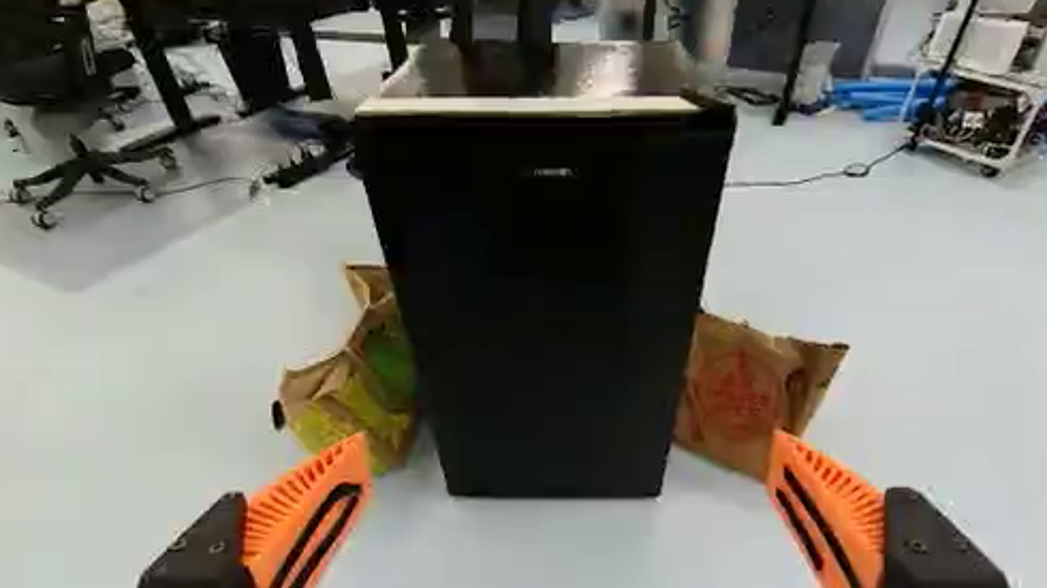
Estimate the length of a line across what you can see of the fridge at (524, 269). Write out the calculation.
Real size ≈ 44.3 cm
Edge pixels: (389, 269), (704, 269)
Size in pixels = 704 − 389 = 315 px
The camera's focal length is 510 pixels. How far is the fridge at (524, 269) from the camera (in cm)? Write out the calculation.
Distance = focal length × real size / size in pixels = 510 × 44.3 / 315 = 71.7 cm
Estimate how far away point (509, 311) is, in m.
0.77
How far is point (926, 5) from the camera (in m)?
2.69
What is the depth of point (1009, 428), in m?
1.23
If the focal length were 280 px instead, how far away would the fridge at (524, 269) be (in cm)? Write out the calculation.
Distance = focal length × real size / size in pixels = 280 × 44.3 / 315 = 39.4 cm
